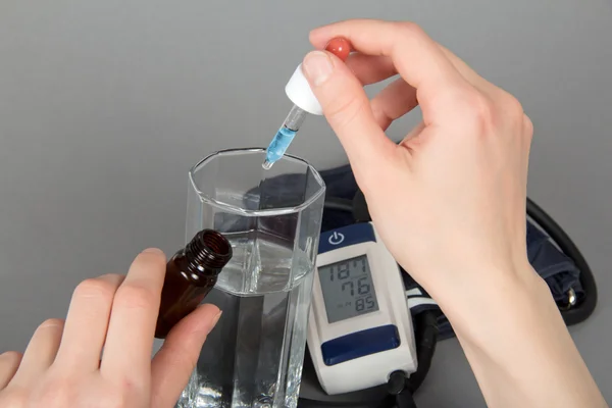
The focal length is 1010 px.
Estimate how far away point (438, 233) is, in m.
0.529
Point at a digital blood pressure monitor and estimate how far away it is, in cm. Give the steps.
Pixel: (357, 312)
Opposite edges: (353, 224), (363, 388)
Apparent size = sqrt((363 - 353)**2 + (388 - 224)**2) = 164 px
Physical size ~ 11.0 cm
Distance from the camera = focal length * physical size / apparent size = 1010 * 11.0 / 164 = 67.7 cm
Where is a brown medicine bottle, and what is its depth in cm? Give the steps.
Pixel: (191, 277)
Opposite edges: (155, 336), (218, 233)
Apparent size = sqrt((218 - 155)**2 + (336 - 233)**2) = 121 px
Physical size ~ 6.2 cm
Distance from the camera = focal length * physical size / apparent size = 1010 * 6.2 / 121 = 51.8 cm
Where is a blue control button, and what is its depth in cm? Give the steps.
Pixel: (360, 344)
Opposite edges: (323, 354), (399, 334)
Apparent size = sqrt((399 - 323)**2 + (354 - 334)**2) = 79 px
Physical size ~ 5.2 cm
Distance from the camera = focal length * physical size / apparent size = 1010 * 5.2 / 79 = 66.5 cm
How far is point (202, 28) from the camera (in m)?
0.922
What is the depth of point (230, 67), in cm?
91.2
